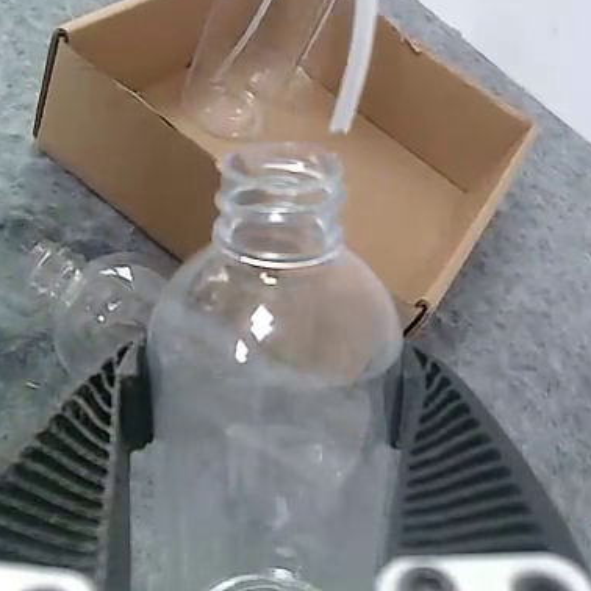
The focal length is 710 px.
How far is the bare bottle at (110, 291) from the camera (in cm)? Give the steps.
Real span: about 3.4 cm
Edge pixels: (52, 313), (156, 274)
Span in the image = sqrt((156 - 52)^2 + (313 - 274)^2) = 111 px
Depth = focal length * real span / span in the image = 710 * 3.4 / 111 = 21.7 cm
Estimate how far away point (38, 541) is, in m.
0.08
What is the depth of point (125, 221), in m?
0.23
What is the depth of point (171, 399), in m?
0.12
